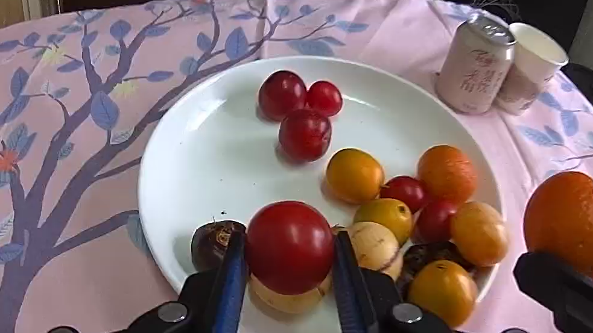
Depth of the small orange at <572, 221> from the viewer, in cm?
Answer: 9.4 cm
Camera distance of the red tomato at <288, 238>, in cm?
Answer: 10.8 cm
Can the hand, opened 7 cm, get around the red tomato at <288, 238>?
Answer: yes
